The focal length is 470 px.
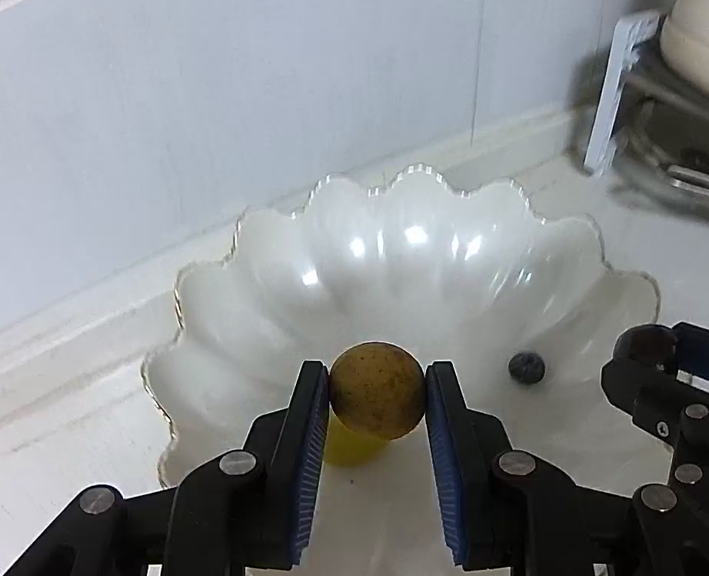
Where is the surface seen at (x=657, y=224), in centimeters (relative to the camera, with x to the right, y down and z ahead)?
(28.9, -5.7, 38.3)

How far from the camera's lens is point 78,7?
0.571 feet

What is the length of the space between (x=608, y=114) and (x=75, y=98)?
41.7 centimetres

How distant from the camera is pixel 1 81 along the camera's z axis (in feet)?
0.57

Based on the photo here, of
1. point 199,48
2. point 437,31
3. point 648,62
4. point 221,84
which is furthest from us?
point 648,62

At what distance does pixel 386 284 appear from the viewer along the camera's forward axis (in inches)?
13.13

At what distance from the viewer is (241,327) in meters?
0.29

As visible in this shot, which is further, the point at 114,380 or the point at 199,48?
the point at 114,380

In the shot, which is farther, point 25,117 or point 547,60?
point 547,60

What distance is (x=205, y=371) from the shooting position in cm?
25.8

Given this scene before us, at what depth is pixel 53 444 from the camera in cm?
26.7

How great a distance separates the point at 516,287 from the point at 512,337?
1.41 inches

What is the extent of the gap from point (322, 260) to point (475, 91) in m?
0.19

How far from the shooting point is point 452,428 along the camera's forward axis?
0.09 m

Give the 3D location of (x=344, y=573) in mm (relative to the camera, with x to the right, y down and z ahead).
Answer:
(-6, 127, 183)

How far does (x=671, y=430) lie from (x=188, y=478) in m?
0.13

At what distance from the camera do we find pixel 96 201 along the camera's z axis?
0.819 feet

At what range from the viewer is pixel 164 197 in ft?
0.90

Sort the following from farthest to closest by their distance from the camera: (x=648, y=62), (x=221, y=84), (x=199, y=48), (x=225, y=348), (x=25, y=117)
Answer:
1. (x=648, y=62)
2. (x=225, y=348)
3. (x=221, y=84)
4. (x=199, y=48)
5. (x=25, y=117)

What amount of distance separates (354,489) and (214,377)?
0.331 feet

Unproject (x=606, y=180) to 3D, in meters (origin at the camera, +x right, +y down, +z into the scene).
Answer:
(0.261, -0.109, 0.431)

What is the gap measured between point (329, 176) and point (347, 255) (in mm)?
57

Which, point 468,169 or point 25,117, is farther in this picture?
point 468,169
